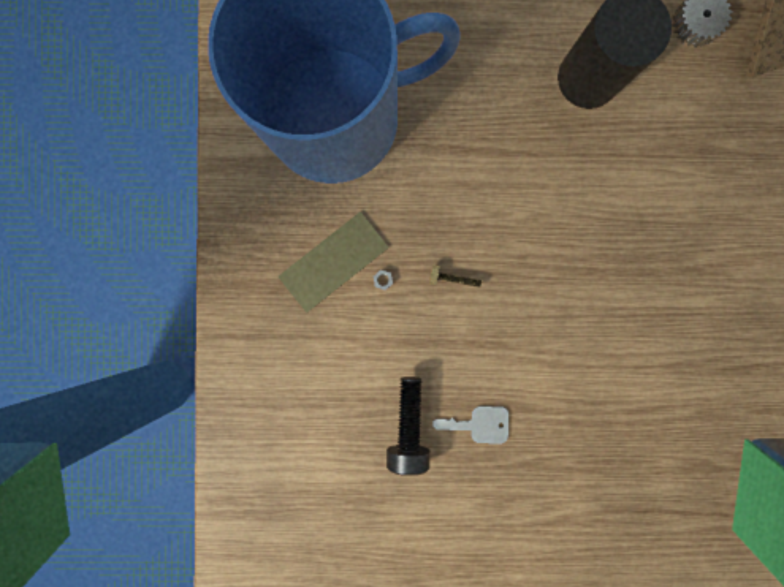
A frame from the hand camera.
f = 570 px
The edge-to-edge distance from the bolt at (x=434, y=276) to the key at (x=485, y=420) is 85 mm.
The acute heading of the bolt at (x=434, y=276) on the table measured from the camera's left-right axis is 11 degrees.
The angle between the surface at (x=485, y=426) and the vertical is 90 degrees.
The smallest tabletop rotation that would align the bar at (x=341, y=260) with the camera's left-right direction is 38 degrees.
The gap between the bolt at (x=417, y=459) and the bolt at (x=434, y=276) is 66 mm.
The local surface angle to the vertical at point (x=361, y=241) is 90 degrees.
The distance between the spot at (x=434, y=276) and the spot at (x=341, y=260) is 68 mm.
